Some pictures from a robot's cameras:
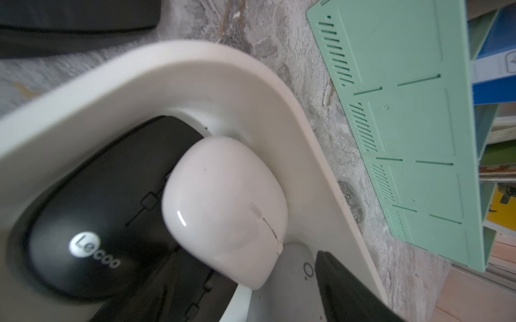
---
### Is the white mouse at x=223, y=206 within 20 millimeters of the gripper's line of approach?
no

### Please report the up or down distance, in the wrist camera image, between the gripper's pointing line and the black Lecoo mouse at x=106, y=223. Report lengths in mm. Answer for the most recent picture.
31 up

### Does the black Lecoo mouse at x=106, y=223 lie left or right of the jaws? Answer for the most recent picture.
left

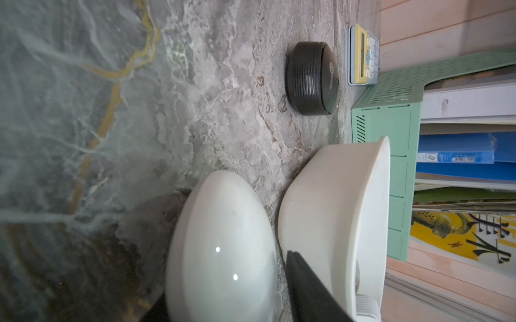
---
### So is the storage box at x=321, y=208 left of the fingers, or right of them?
right

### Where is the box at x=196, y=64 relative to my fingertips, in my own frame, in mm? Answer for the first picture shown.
18 to the left, then 87 up, then 3 forward

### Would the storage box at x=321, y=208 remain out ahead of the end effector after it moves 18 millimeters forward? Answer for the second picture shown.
yes

